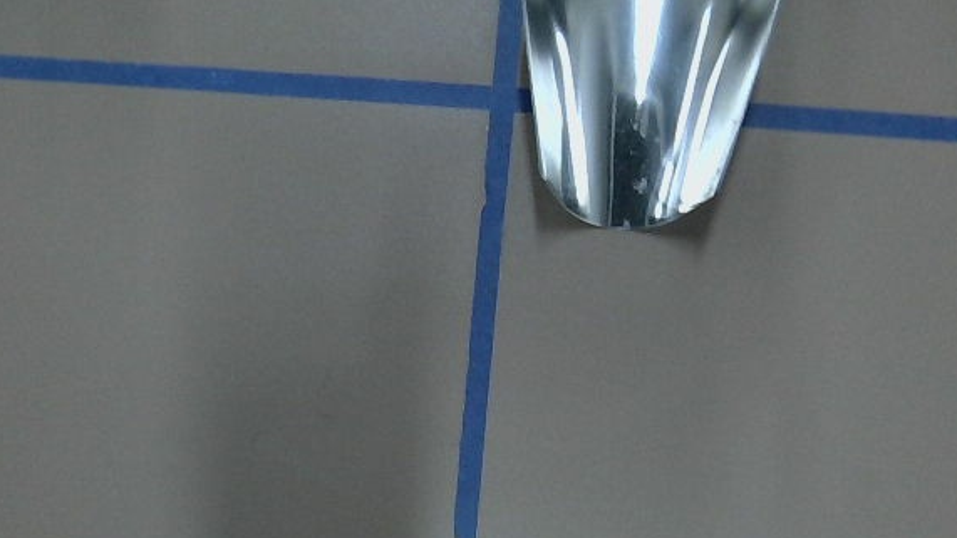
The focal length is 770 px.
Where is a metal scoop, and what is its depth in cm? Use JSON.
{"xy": [646, 59], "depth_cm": 28.5}
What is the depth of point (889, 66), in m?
0.308
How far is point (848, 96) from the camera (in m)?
0.310
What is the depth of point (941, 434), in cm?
31.1
